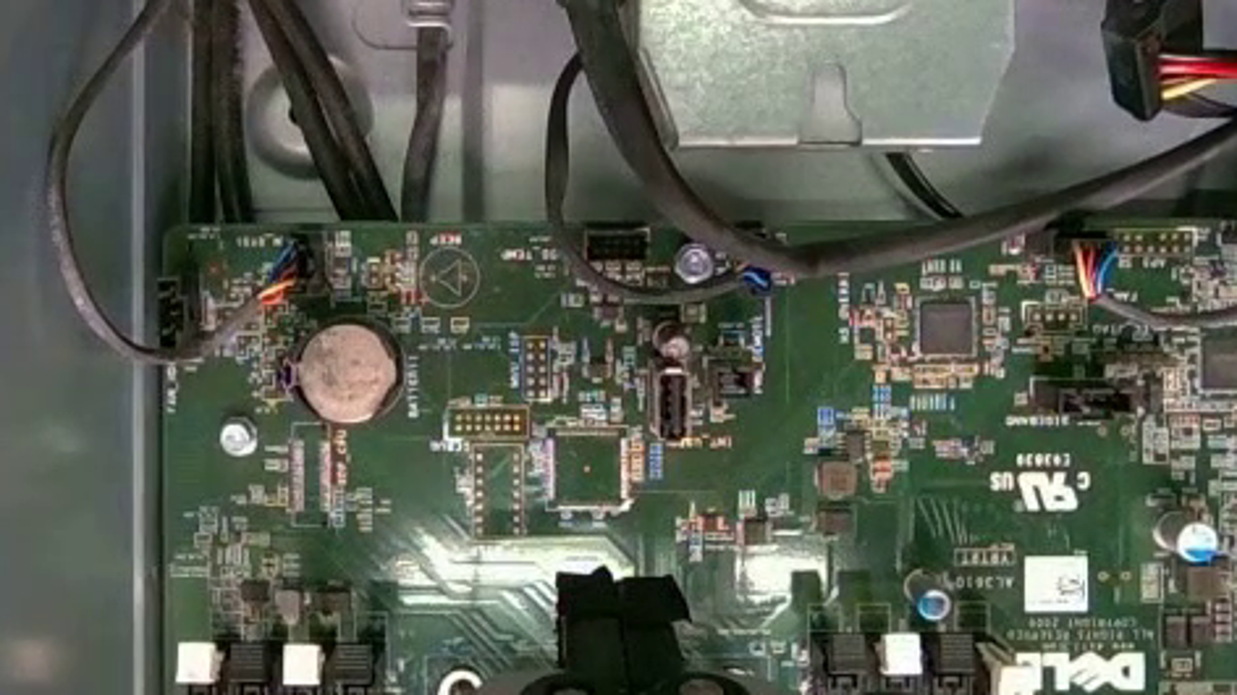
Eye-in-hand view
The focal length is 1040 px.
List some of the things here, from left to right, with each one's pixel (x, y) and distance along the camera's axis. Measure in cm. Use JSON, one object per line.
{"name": "black cable", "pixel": [567, 242], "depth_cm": 21.2}
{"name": "black cable", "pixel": [905, 169], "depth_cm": 21.8}
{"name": "cylindrical capacitor", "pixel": [931, 601], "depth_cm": 20.7}
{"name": "cylindrical capacitor", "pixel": [1183, 533], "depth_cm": 20.3}

